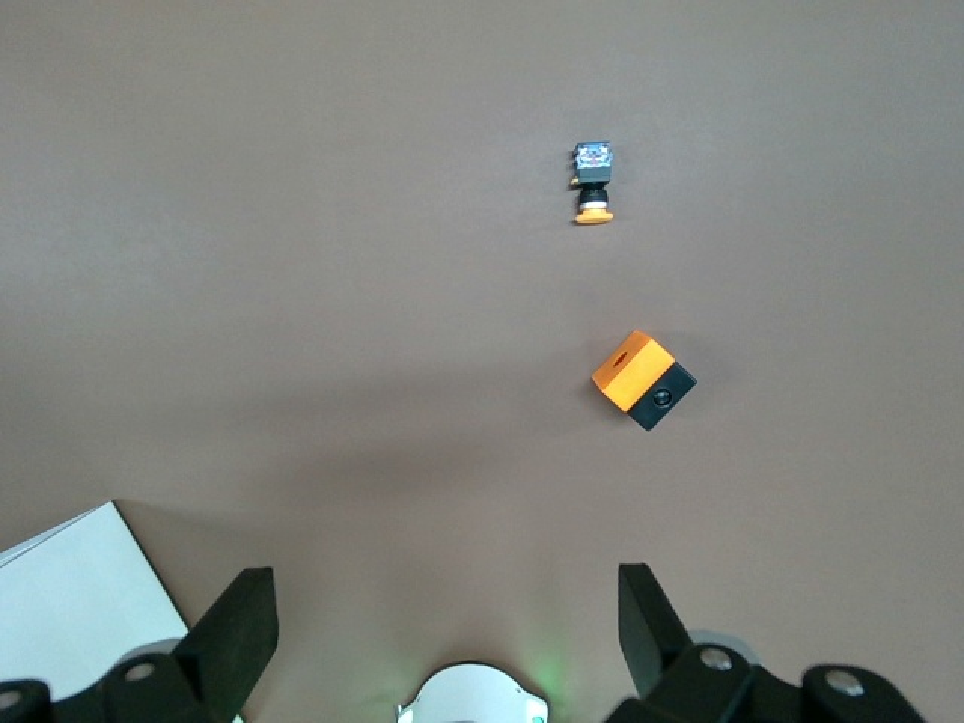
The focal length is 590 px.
Is the orange cube at (645, 378) within a radius of 100 centimetres around the gripper fingertips? yes
